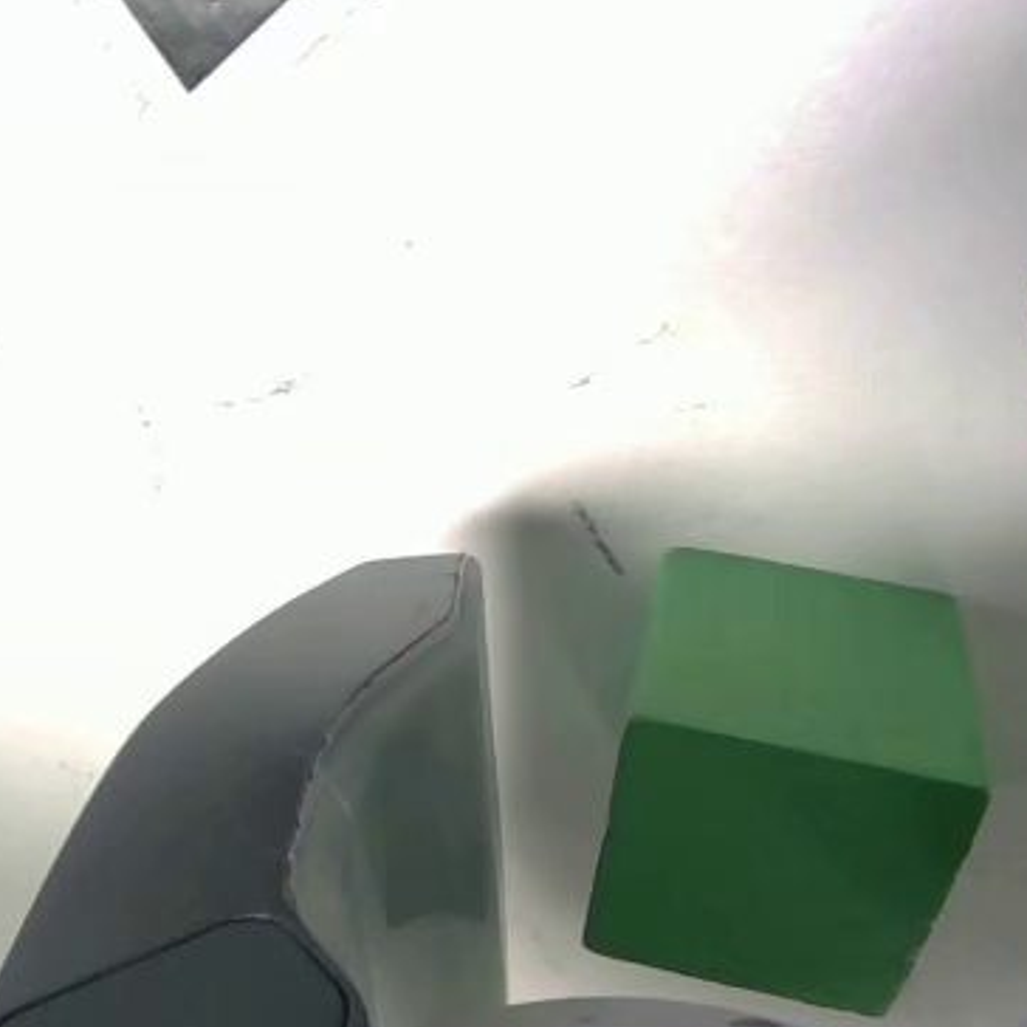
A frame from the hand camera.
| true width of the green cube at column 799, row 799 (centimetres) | 3.8 |
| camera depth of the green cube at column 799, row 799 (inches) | 4.7 |
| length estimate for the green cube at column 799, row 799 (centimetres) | 5.4 |
